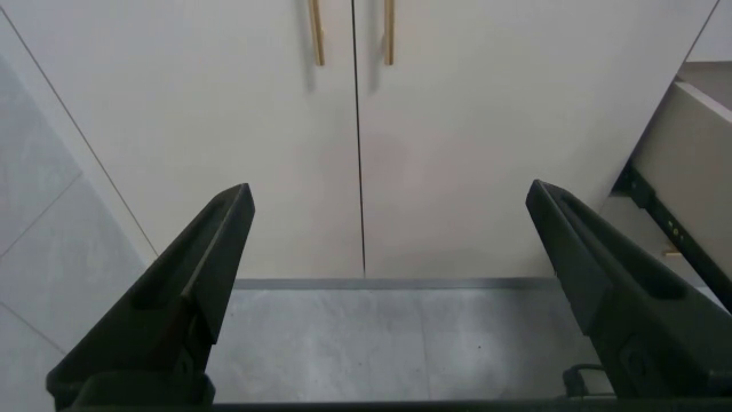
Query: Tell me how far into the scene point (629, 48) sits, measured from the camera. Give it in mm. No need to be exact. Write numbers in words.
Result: Four hundred sixty millimetres.
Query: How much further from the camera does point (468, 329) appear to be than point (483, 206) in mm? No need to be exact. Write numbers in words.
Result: One hundred seventy-eight millimetres.
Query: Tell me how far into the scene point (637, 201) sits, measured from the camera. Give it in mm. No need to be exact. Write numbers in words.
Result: Five hundred eighty-five millimetres.
